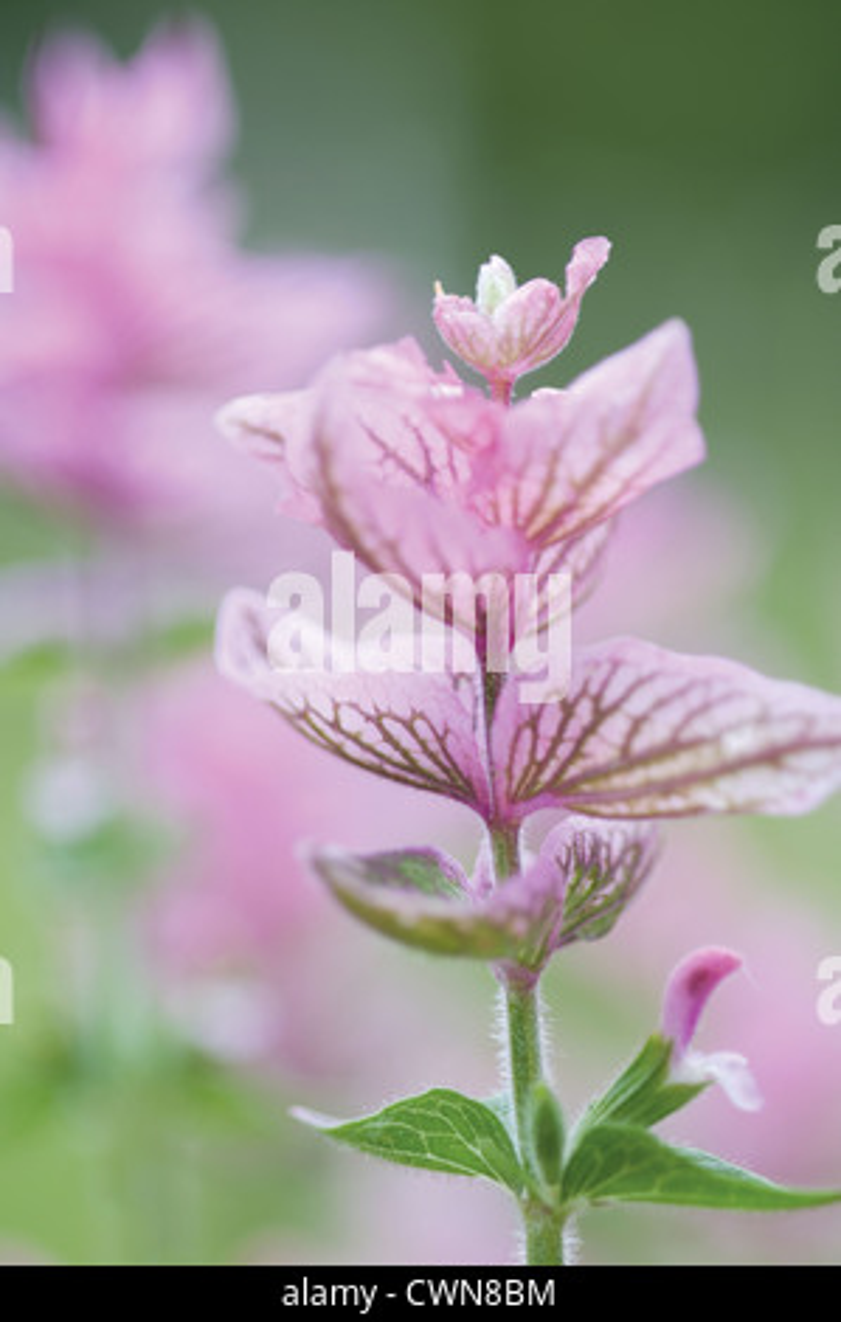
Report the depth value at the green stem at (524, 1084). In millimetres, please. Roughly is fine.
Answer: 263 millimeters
